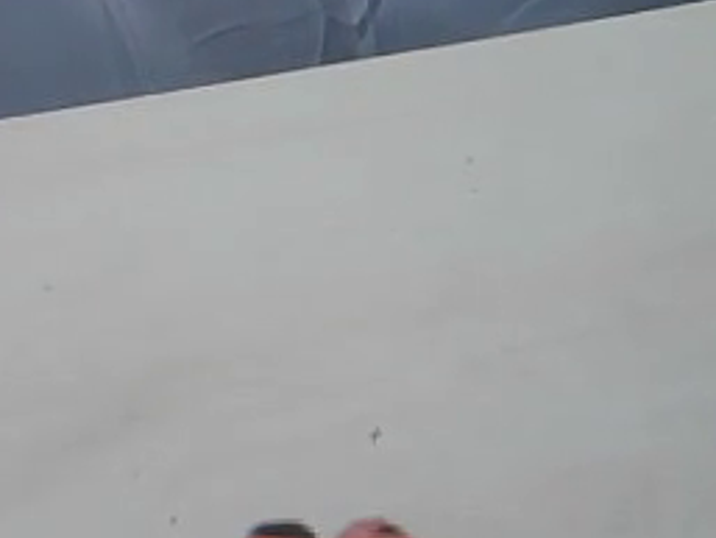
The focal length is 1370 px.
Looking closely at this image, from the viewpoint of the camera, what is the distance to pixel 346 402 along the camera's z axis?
0.549m

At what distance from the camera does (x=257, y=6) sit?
816 millimetres

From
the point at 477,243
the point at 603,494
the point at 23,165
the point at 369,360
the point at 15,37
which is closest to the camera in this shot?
the point at 603,494

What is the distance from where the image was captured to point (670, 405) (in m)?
0.538

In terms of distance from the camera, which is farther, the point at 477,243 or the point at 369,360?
the point at 477,243

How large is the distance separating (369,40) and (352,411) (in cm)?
35.7

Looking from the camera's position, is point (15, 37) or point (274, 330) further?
point (15, 37)

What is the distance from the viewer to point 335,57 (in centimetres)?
85.0

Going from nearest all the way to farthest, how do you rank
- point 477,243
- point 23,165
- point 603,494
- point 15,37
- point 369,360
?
point 603,494
point 369,360
point 477,243
point 23,165
point 15,37

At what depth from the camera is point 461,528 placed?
506 millimetres

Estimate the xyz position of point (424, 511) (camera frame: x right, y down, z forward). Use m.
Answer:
(0.025, 0.090, 0.512)

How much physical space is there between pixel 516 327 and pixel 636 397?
0.058 metres

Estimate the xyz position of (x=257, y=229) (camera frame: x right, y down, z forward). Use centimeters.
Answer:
(-4.6, -1.8, 62.0)

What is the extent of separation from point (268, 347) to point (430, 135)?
5.81 inches

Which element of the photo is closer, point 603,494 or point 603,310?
point 603,494

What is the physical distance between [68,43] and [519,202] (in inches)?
12.84

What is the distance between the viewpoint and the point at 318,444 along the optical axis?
0.536m

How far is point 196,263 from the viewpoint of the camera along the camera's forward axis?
608mm

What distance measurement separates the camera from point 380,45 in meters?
0.848

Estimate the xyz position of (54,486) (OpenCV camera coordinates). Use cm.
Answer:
(-11.8, 8.4, 53.0)

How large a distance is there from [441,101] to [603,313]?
154 mm

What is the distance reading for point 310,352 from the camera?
568 mm

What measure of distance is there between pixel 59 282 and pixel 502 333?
0.645 ft
